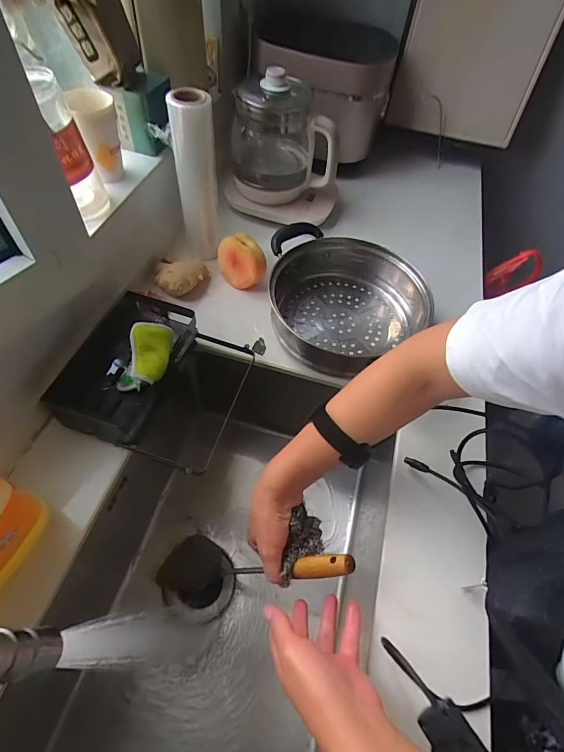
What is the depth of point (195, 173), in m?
0.60
